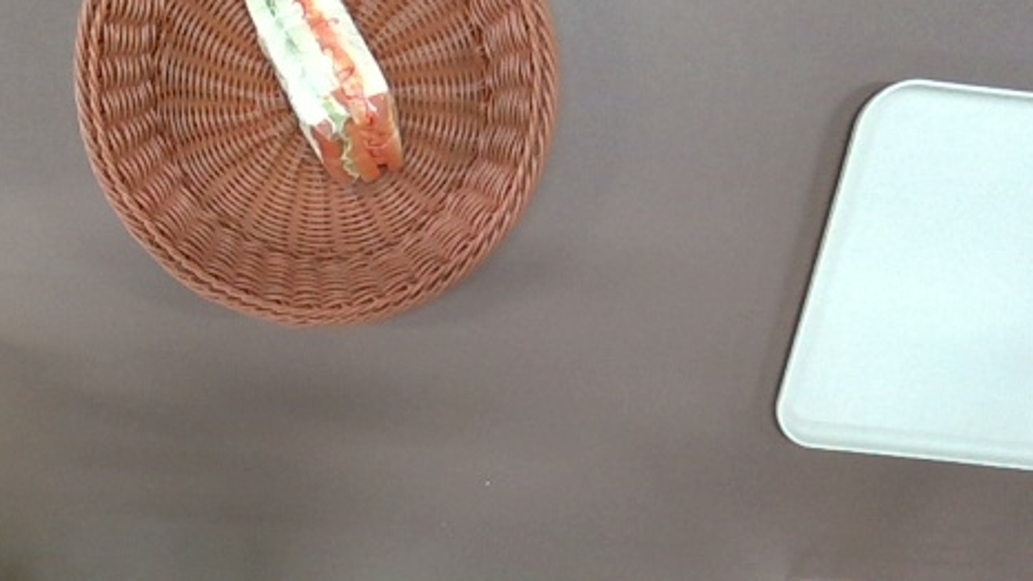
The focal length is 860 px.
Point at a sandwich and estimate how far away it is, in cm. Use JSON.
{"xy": [309, 38], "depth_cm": 47.8}
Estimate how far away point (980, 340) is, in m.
0.622
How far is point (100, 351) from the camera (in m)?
0.641
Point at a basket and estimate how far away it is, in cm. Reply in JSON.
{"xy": [200, 156], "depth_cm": 57.8}
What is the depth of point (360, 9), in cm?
54.6
